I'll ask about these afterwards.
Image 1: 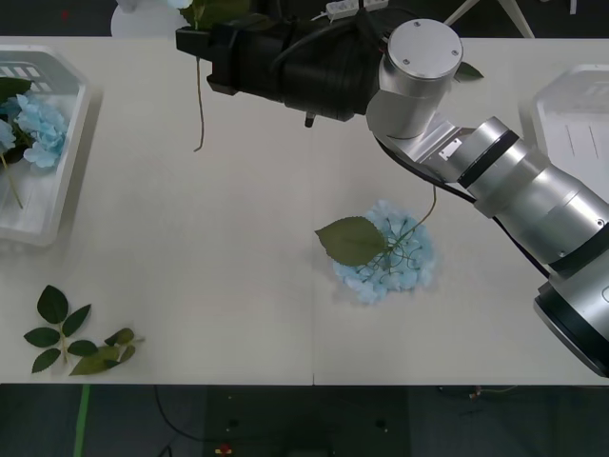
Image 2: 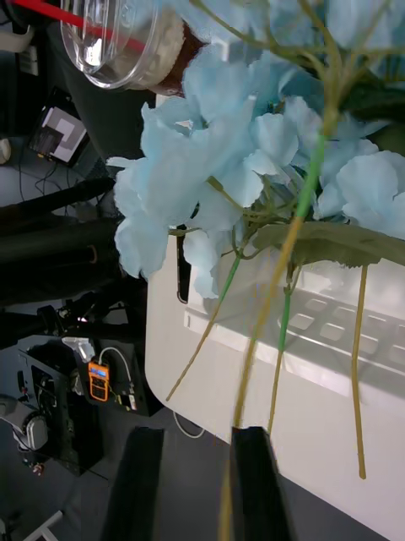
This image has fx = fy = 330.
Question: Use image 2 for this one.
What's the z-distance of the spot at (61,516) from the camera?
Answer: 254.4 centimeters

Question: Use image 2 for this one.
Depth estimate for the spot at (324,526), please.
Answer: 123.3 centimeters

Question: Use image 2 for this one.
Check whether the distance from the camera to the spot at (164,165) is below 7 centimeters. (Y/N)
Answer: N

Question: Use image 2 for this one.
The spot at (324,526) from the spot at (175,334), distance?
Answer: 126.6 centimeters

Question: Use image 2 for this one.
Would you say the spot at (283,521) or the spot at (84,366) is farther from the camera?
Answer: The spot at (84,366)

